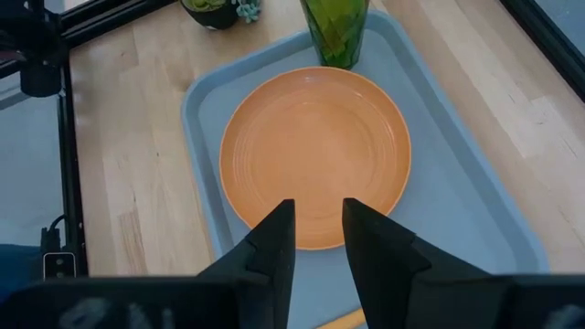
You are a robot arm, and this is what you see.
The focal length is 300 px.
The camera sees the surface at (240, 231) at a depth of 40 cm.
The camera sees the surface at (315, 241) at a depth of 37 cm.
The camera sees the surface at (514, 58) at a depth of 40 cm.
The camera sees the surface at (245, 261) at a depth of 6 cm.
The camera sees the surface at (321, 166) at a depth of 40 cm.
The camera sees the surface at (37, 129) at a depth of 53 cm.
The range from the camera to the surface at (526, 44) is 41 cm.
